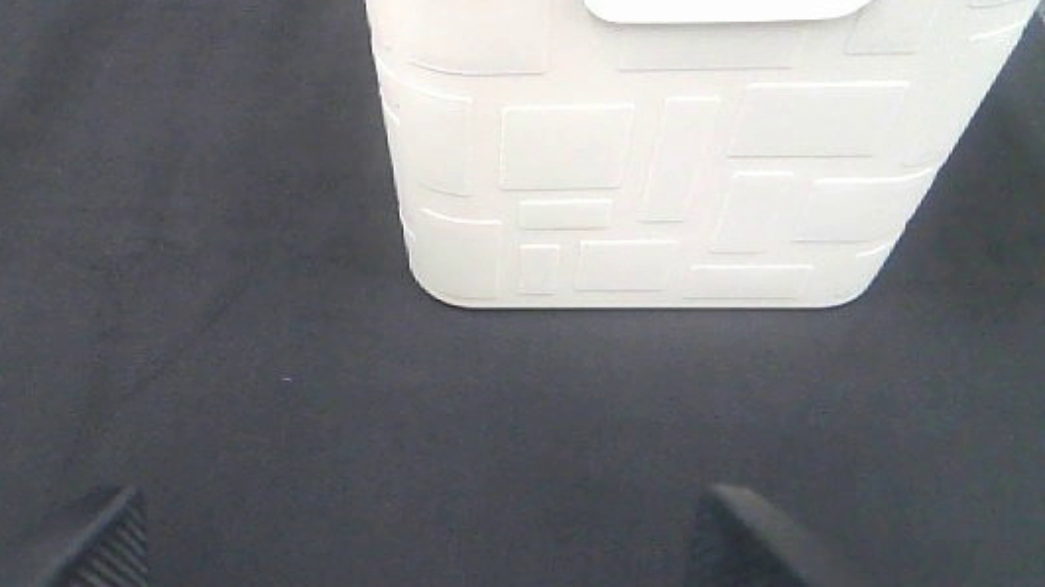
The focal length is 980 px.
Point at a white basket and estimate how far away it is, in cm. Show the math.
Position in the image: (672, 121)
Opposite edges: (378, 85), (990, 85)
Span in the image = 990 - 378 = 612 px
True span: about 22.3 cm
Depth = focal length * true span / span in the image = 980 * 22.3 / 612 = 35.7 cm
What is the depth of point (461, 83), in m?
0.357
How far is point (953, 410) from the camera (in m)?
0.436
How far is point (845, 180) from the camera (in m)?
0.399
